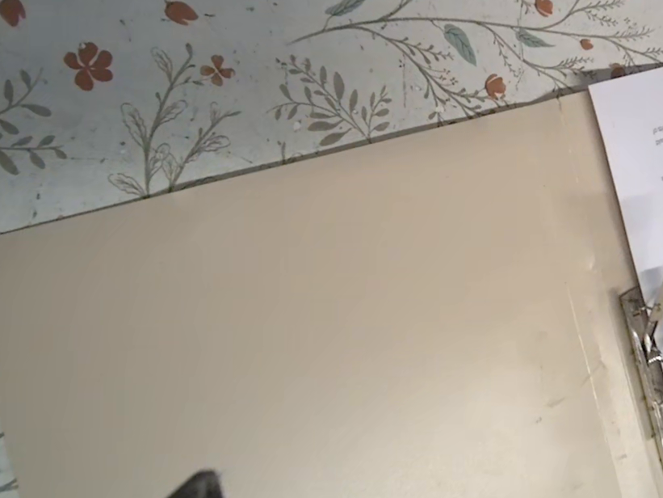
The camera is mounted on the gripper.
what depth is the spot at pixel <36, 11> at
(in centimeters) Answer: That's 24.5 centimetres.
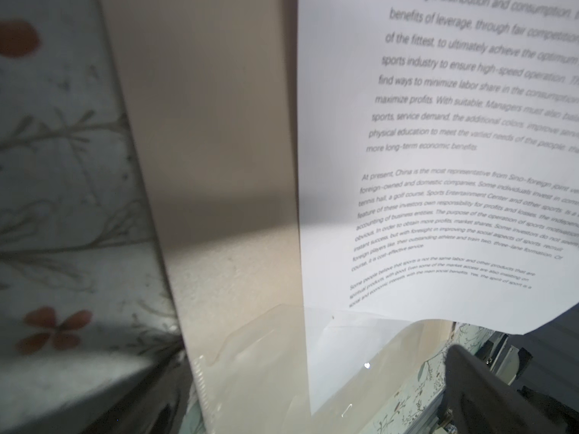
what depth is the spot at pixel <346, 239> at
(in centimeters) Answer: That's 12.6 centimetres.
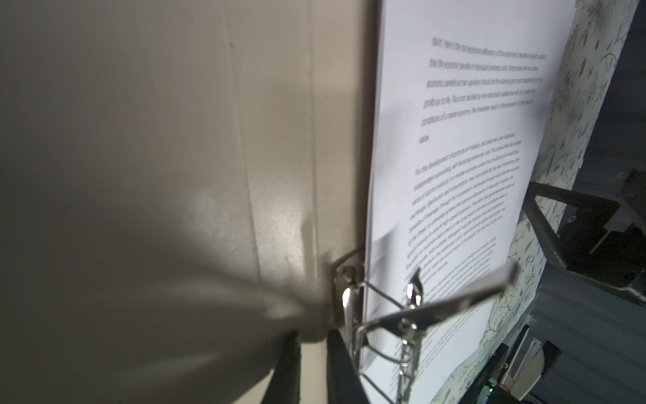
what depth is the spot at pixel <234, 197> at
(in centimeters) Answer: That's 6.1 centimetres.
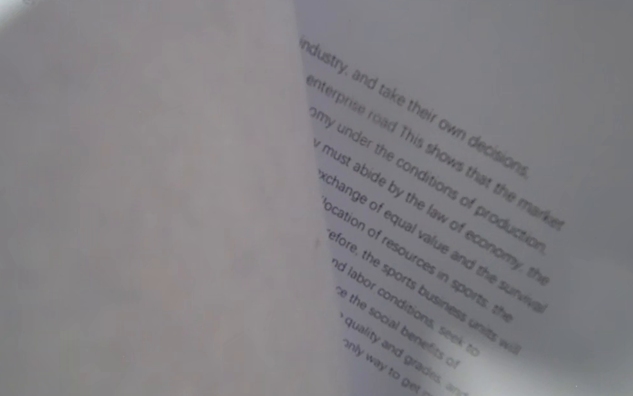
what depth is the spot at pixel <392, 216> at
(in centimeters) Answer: That's 11.4 centimetres.
